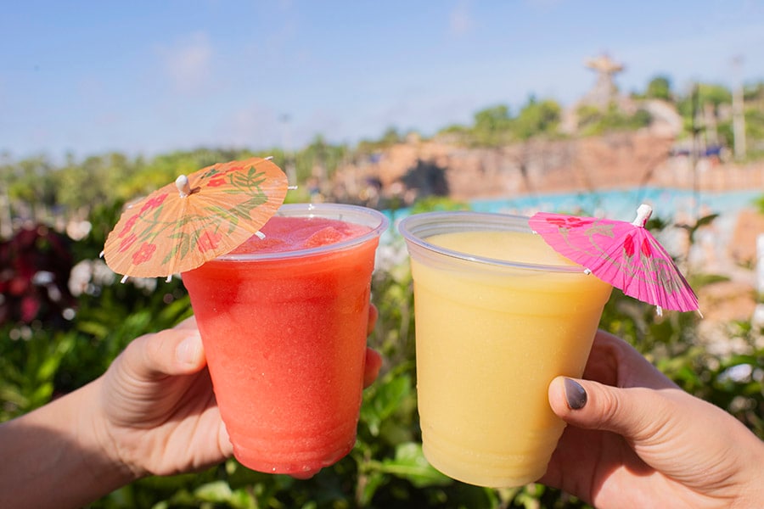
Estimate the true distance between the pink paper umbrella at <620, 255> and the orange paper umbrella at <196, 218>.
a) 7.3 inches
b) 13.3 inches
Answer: a
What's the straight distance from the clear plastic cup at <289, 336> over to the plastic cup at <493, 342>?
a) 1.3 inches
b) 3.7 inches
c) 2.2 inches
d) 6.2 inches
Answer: b
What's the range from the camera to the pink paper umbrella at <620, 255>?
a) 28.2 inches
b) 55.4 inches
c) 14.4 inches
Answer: c
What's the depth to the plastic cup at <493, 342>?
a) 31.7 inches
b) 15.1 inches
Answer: b
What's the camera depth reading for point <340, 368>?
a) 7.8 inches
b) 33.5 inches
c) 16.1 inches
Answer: c
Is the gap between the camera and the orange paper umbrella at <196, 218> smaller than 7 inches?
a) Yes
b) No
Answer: b
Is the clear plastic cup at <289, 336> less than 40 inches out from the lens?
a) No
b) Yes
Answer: b
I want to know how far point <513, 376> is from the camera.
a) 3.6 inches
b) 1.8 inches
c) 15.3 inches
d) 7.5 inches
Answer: c
